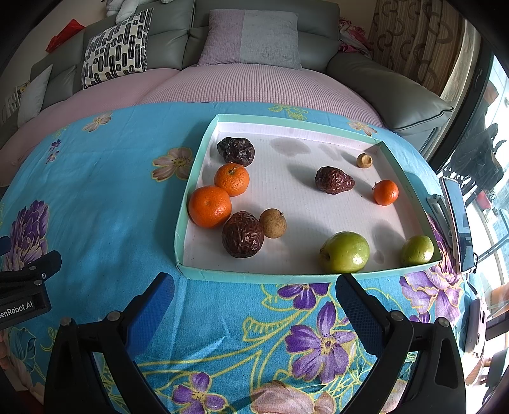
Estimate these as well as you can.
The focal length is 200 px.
The Euclidean distance from the brown round fruit located at <273, 220> to the small orange located at <209, 207> measures 5.6cm.
The distance between the camera and the flowered cloth located at <241, 348> comes out to 12.8cm.
From the image, the width of the small orange located at <209, 207> is estimated at 3.8cm.
The small orange located at <209, 207> has a depth from the camera of 16.2cm.
Relative to the camera, the brown round fruit located at <273, 220> sits at a depth of 16.9cm.
